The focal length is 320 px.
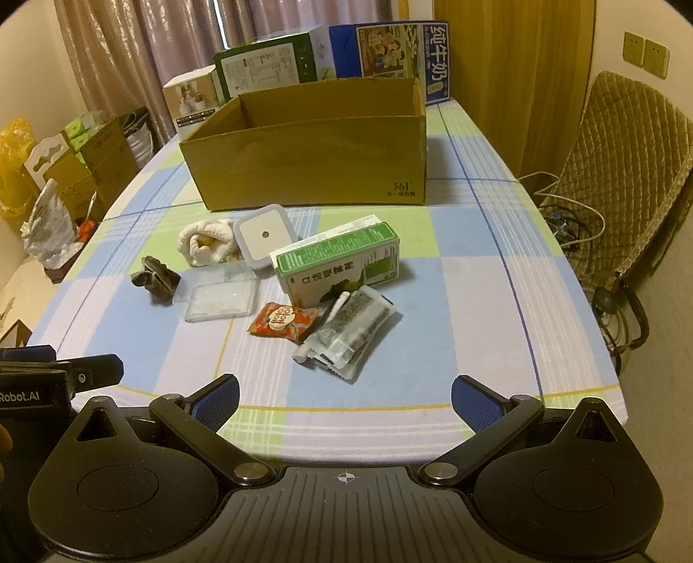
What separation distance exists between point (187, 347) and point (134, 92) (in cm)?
180.1

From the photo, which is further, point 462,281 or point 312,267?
point 462,281

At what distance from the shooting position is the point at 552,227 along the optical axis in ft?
2.600

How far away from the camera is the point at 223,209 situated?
47.3 centimetres

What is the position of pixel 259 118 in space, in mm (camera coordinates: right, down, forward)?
(-163, -343, 533)

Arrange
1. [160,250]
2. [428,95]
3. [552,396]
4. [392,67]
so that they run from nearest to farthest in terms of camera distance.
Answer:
[552,396] < [160,250] < [392,67] < [428,95]

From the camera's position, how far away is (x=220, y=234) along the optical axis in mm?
360

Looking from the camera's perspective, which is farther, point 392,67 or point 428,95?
point 428,95

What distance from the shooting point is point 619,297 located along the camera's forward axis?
47.0 cm

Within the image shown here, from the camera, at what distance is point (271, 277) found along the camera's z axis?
0.364m

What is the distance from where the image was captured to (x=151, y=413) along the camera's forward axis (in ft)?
0.244

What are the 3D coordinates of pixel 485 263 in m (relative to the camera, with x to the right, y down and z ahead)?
(0.159, -0.040, 0.340)

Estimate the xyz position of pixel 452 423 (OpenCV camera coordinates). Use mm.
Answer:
(86, 100, 237)

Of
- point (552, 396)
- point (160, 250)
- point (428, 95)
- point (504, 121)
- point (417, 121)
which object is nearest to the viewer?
point (552, 396)

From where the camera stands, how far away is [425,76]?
604 mm

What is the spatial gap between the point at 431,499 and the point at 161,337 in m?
0.355

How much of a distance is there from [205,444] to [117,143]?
161.1 cm

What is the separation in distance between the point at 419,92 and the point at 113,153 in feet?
4.475

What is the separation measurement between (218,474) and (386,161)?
15.09 inches

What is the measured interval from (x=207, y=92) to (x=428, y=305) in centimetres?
64.2

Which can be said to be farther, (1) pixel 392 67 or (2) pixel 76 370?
(1) pixel 392 67

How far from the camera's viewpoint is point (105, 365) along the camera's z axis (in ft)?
0.486

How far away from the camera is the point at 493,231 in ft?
1.224
